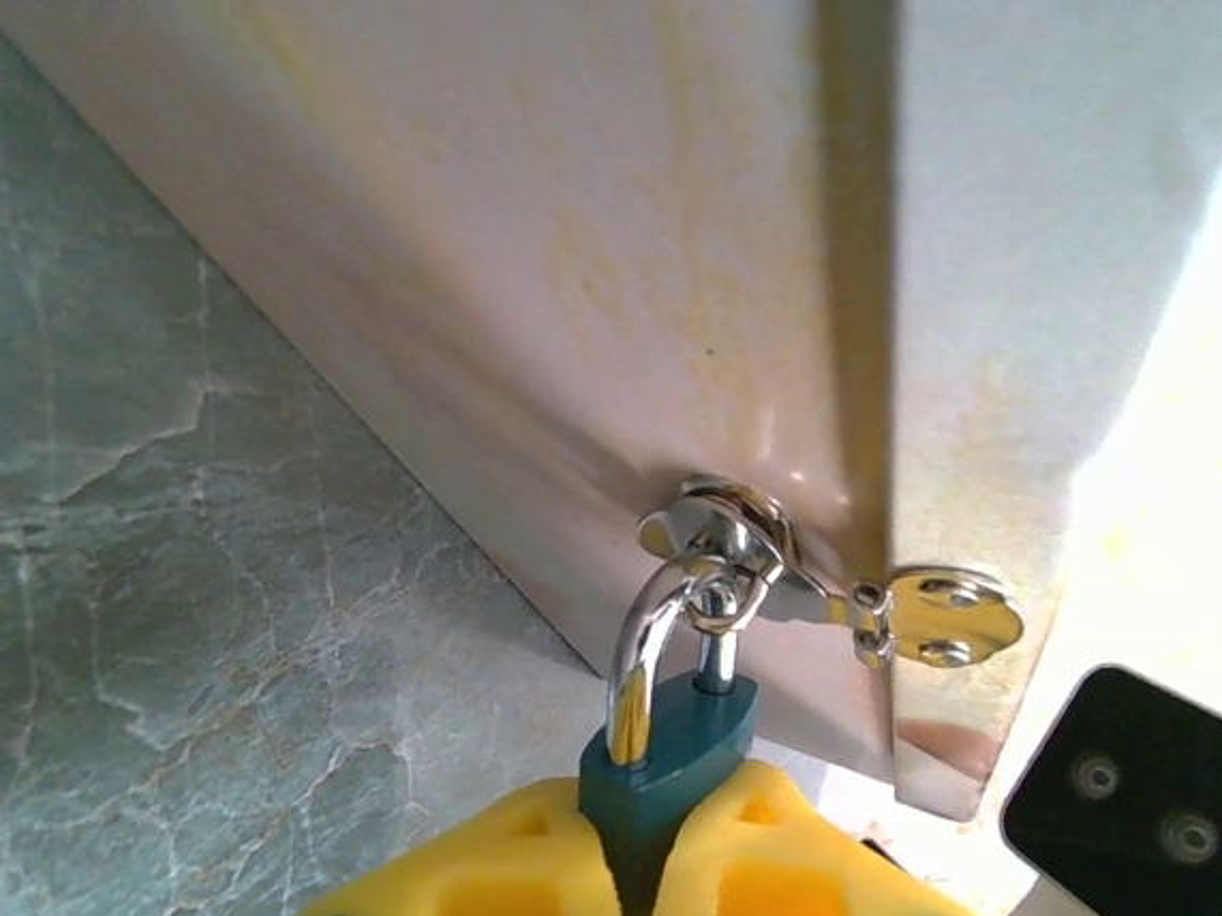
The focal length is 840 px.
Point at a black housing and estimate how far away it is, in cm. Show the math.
Location: (1148, 814)
Edges: (1091, 907), (1210, 716)
Size in pixels = √((1210 - 1091)² + (907 - 716)²) = 225 px
True size ≈ 4.0 cm
Distance = focal length × true size / size in pixels = 840 × 4.0 / 225 = 14.9 cm
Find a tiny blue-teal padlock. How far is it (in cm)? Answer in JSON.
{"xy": [668, 743], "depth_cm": 8.4}
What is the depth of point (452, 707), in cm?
14.8
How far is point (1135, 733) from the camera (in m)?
0.156
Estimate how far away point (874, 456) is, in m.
0.061
